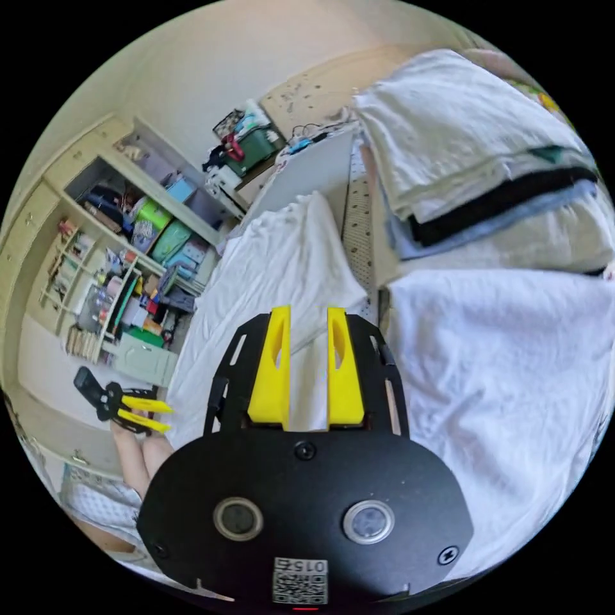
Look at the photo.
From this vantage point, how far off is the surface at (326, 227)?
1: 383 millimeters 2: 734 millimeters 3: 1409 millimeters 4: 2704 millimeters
1: 383 millimeters
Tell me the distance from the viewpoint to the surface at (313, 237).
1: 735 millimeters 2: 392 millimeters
2: 392 millimeters
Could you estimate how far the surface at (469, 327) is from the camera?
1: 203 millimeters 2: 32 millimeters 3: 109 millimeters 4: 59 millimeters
3: 109 millimeters
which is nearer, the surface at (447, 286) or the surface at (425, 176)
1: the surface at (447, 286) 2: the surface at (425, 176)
1: the surface at (447, 286)
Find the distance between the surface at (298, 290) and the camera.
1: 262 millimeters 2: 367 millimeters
2: 367 millimeters
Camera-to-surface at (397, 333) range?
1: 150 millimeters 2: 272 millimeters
1: 150 millimeters
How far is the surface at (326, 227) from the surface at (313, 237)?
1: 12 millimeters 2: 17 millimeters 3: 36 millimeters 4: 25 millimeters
3: 36 millimeters
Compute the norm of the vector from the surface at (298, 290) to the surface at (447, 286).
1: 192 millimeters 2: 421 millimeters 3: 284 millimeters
3: 284 millimeters
